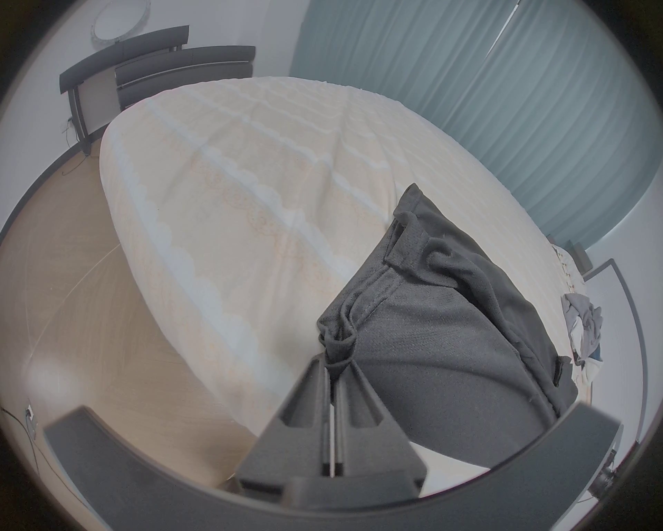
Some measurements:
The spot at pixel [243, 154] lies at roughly 0.145 meters from the camera.
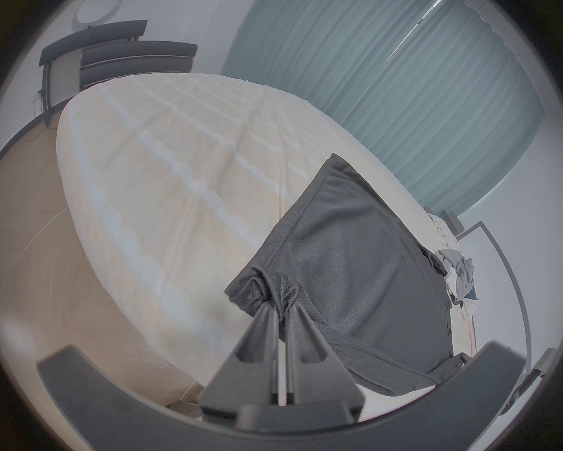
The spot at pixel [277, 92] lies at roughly 0.650 meters from the camera.
